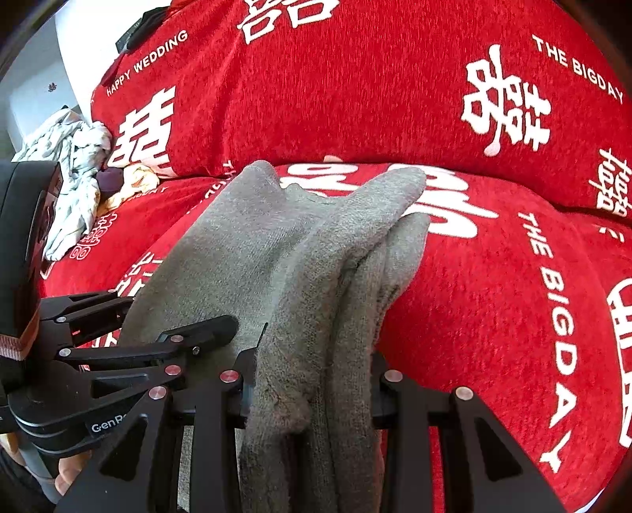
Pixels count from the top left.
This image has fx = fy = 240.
**Question:** From the camera's viewpoint, is point (334, 315) closer in than the red cover located at (395, 99)? (Y/N)
**Answer:** Y

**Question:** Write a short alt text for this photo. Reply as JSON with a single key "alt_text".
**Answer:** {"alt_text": "Black robotic grippers holding up a grey cloth item in front of red fabric printed with white Chinese characters and English words."}

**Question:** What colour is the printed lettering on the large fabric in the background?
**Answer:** The lettering is white.

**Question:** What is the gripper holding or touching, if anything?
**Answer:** It is holding a piece of soft grey fabric that looks like a garment.

**Question:** How distant is the red cover located at (395, 99) from point (450, 274)?
**Answer:** 29.3cm

**Question:** From the camera, how far is point (441, 281)?
**Answer:** 19.5cm

